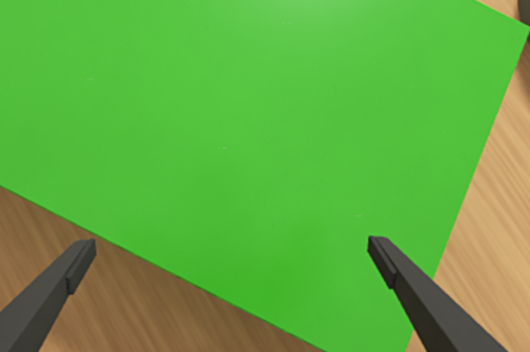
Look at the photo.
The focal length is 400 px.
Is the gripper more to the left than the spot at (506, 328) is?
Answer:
yes
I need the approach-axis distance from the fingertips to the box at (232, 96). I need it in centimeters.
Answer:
5.1
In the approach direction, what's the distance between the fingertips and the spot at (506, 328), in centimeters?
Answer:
5.7
